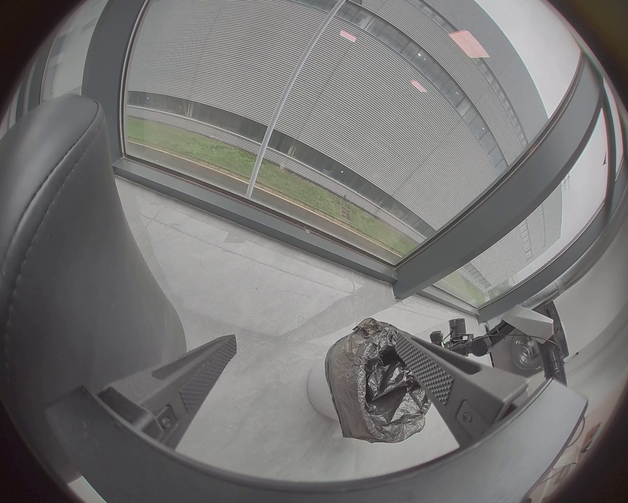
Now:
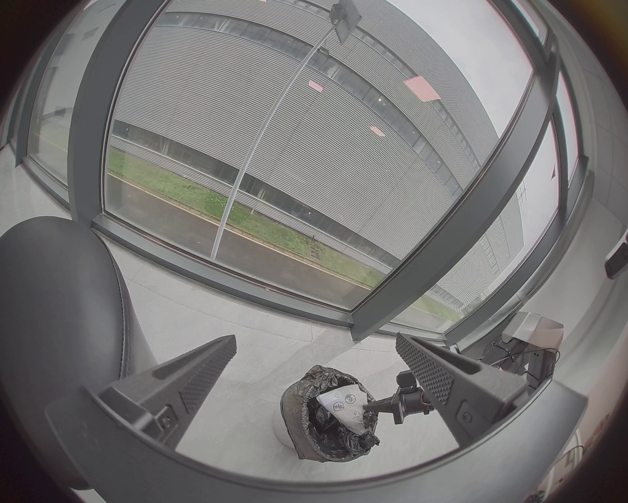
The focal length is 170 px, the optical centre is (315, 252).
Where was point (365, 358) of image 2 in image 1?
[406, 319]
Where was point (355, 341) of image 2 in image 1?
[397, 299]
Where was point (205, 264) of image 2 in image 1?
[239, 201]
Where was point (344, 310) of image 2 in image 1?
[388, 264]
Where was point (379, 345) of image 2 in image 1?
[420, 307]
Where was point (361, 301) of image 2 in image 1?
[405, 258]
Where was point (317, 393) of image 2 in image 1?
[376, 353]
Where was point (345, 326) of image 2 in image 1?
[388, 282]
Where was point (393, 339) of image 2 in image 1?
[433, 304]
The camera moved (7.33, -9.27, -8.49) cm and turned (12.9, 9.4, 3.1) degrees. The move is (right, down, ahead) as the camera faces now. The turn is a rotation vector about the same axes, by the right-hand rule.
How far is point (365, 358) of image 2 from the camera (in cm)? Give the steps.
Same point in image 1: (406, 319)
Lens distortion: too large to triangulate
Estimated depth ≈ 76.9 cm
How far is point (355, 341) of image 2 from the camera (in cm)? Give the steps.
Same point in image 1: (397, 299)
Lens distortion: too large to triangulate
Estimated depth ≈ 82.3 cm
